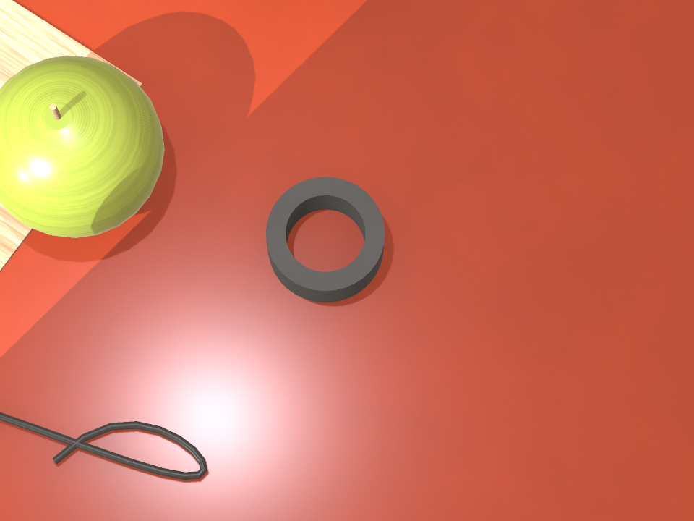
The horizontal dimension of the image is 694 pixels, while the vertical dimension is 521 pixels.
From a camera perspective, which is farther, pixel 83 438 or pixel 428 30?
pixel 428 30

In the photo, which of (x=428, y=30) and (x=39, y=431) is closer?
(x=39, y=431)

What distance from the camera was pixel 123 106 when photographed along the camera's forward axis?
1.892ft

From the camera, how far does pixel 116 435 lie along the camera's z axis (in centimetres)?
60.3

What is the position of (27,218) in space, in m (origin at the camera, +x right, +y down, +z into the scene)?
(-0.123, -0.016, 0.584)

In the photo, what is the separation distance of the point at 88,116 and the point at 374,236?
0.403 feet

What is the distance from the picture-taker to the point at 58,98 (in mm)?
570

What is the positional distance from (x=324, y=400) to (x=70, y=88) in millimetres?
158

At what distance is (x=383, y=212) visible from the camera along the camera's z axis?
24.76 inches

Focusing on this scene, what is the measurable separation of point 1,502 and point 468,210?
0.222 metres

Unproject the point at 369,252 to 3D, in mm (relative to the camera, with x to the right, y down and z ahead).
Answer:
(9, -3, 604)

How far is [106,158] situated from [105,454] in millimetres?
118

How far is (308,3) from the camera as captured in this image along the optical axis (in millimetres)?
654

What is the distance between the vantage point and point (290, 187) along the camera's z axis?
612 millimetres

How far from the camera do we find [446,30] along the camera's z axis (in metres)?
0.651

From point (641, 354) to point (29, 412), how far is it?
24.7 cm

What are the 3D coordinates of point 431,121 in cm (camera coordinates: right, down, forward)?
(3.6, -5.8, 64.0)

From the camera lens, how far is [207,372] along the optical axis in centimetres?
61.0

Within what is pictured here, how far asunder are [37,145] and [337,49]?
0.481 feet

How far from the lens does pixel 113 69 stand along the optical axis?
591 millimetres
